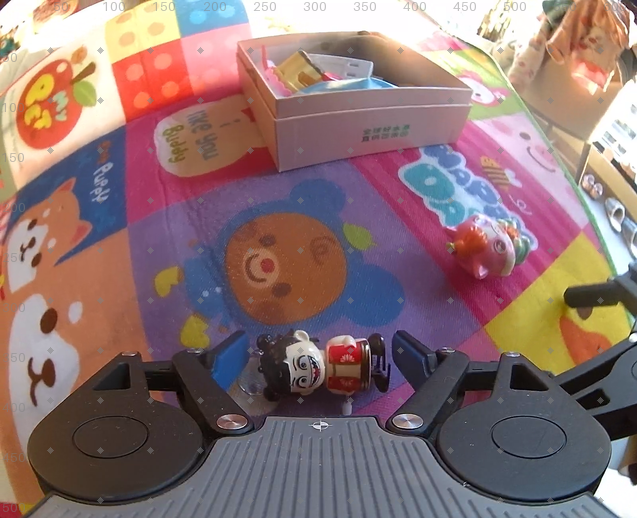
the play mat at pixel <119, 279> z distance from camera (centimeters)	18.1
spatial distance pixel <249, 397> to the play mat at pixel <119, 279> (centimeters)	12.8
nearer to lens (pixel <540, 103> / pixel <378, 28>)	pixel <378, 28>
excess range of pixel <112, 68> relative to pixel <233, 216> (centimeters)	3.5
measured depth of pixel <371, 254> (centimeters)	20.0
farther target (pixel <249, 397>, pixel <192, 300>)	pixel <192, 300>
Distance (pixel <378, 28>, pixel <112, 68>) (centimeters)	42.0
